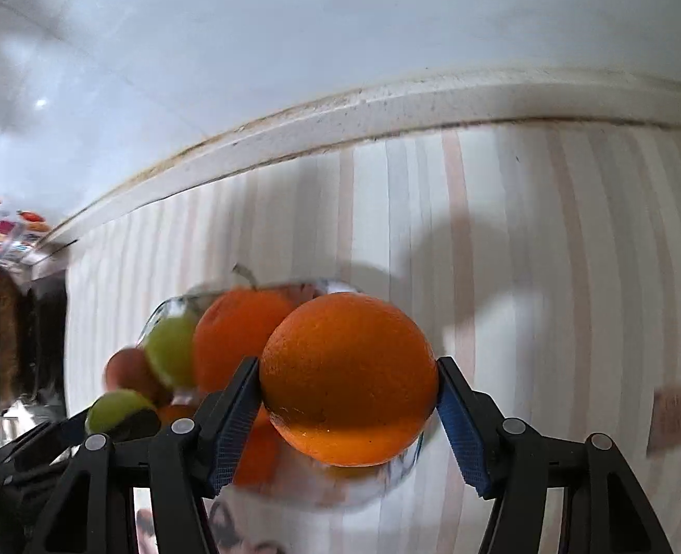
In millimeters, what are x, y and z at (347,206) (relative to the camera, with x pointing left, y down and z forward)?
(-5, -53, 239)

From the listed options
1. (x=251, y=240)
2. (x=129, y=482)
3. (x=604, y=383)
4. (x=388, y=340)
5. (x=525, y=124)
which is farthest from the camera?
(x=251, y=240)

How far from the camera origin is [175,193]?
331 millimetres

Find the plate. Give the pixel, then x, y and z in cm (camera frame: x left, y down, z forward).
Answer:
(391, 477), at (-3.0, 12.0, 16.5)

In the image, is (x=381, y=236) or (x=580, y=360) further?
(x=381, y=236)

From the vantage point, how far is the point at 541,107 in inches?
7.01

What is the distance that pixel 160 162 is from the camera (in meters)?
0.287

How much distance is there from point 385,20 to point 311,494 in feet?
0.997

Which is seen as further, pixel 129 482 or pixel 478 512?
pixel 478 512

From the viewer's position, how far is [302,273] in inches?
9.61

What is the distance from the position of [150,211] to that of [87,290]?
0.663ft

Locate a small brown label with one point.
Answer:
(680,415)

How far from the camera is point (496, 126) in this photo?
203 millimetres

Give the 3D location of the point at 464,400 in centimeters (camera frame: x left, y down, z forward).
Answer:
(-3.4, 3.4, 8.0)

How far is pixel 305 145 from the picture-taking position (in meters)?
0.255

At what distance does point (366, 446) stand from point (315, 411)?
0.019 m

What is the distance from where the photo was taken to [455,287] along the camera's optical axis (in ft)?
0.651

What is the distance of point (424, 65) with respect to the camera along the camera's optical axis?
175mm

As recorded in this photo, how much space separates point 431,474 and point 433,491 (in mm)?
14
